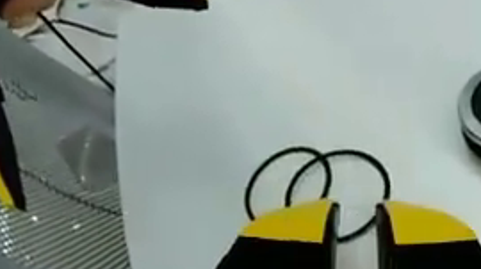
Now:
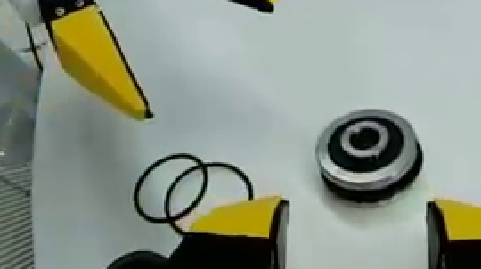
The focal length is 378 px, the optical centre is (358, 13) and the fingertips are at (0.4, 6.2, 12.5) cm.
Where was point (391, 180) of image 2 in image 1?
out of view
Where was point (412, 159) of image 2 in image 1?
out of view
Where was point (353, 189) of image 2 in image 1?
out of view
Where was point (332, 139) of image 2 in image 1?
[475, 97]
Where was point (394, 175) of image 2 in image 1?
out of view
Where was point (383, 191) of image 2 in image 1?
out of view
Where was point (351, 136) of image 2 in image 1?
out of view
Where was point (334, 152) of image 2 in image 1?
[479, 111]
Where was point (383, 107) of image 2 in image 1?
out of view
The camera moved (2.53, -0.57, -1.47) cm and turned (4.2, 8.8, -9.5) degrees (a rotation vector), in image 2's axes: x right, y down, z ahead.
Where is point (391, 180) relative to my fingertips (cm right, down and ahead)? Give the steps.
In image 1: out of view, so can't triangulate
Estimated depth ≈ 13.4 cm
Right of the camera ≈ 1.3 cm
Down from the camera ≈ 6.4 cm
From the fingertips = (right, down, depth) - fingertips = (1.3, 6.4, 13.4) - (0.4, 6.2, 12.5) = (0.9, 0.2, 0.9) cm
Between the fingers? maybe
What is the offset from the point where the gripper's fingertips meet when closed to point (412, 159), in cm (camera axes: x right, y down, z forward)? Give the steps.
In image 1: out of view, so can't triangulate
Estimated depth ≈ 14.0 cm
Right of the camera ≈ 2.1 cm
Down from the camera ≈ 5.8 cm
From the fingertips = (right, down, depth) - fingertips = (2.1, 5.8, 14.0) - (0.4, 6.2, 12.5) = (1.7, -0.4, 1.5) cm
Between the fingers? maybe
